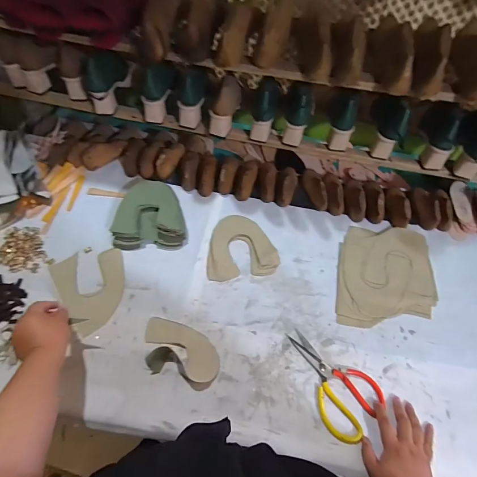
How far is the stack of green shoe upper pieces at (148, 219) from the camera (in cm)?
78.0
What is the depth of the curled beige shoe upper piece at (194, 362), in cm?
62.6
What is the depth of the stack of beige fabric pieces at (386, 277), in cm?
73.4
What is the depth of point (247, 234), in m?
0.764
